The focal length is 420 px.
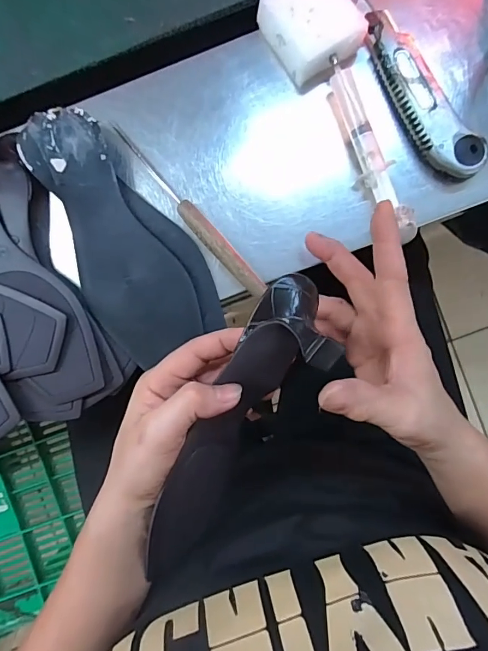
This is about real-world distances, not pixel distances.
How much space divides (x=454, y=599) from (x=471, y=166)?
29.6 centimetres

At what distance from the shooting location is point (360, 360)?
1.038 feet

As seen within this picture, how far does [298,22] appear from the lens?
32.2 centimetres

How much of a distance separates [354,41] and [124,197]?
0.704ft

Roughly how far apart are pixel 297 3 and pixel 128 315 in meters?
0.27

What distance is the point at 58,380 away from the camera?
0.35 m

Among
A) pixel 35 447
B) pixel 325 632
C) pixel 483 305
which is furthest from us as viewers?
pixel 483 305

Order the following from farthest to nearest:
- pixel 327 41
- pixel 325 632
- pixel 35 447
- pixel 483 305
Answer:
pixel 483 305 > pixel 35 447 > pixel 327 41 > pixel 325 632

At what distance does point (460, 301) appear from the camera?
3.695 ft

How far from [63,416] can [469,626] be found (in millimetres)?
307

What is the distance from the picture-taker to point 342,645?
18.4 centimetres

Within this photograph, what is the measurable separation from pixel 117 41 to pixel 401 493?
1.528 feet

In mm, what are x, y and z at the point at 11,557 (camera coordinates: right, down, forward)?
(-332, 332, 616)

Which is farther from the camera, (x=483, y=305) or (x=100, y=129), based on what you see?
(x=483, y=305)

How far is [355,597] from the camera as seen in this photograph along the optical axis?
200mm

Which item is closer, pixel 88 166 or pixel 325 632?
pixel 325 632

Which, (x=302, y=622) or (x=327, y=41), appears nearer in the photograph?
(x=302, y=622)

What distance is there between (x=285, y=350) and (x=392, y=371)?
0.225 ft

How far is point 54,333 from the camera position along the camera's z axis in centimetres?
34.0

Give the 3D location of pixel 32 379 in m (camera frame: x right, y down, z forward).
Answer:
(-0.171, 0.044, 0.349)

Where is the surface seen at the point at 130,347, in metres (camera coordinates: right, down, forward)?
(-0.093, 0.018, 0.353)

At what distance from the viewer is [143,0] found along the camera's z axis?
37.8cm

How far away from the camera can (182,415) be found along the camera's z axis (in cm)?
24.7
